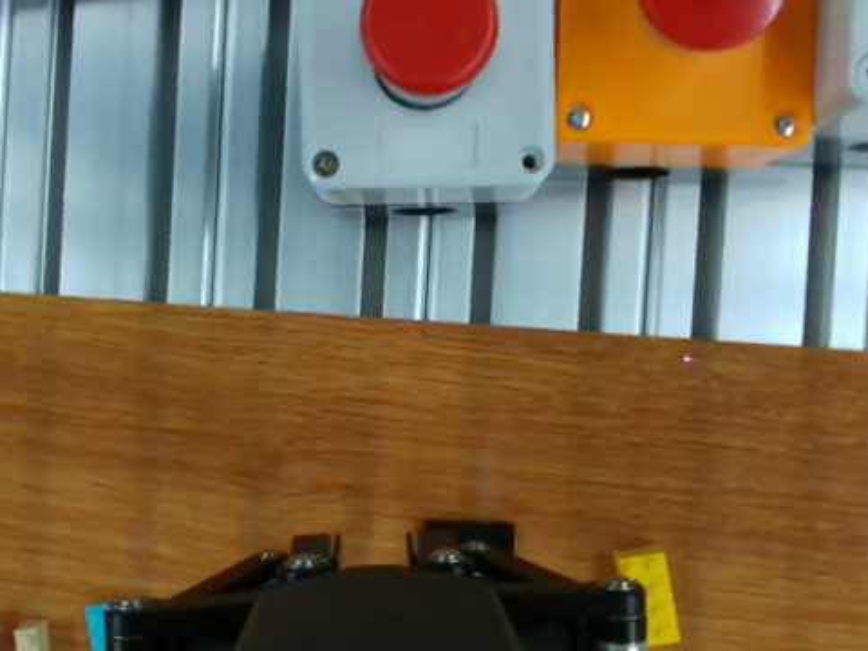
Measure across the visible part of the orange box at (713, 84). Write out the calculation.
True size: about 7.2 cm
Edges: (557, 84), (812, 84)
Size in pixels = 812 - 557 = 255 px
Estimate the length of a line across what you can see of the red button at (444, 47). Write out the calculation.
True size: about 3.2 cm
Edges: (366, 47), (494, 47)
Size in pixels = 494 - 366 = 128 px
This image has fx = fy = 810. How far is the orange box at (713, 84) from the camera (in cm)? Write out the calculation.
Distance from the camera = focal length * true size / size in pixels = 810 * 7.2 / 255 = 22.9 cm
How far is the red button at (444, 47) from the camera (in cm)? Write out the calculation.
Distance from the camera = focal length * true size / size in pixels = 810 * 3.2 / 128 = 20.2 cm
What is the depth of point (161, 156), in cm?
30.3
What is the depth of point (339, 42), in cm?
23.2
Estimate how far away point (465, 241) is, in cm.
30.0
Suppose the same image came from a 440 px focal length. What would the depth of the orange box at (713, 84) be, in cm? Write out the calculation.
Distance from the camera = focal length * true size / size in pixels = 440 * 7.2 / 255 = 12.4 cm
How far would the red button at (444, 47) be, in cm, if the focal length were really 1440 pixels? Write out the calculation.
Distance from the camera = focal length * true size / size in pixels = 1440 * 3.2 / 128 = 36.0 cm
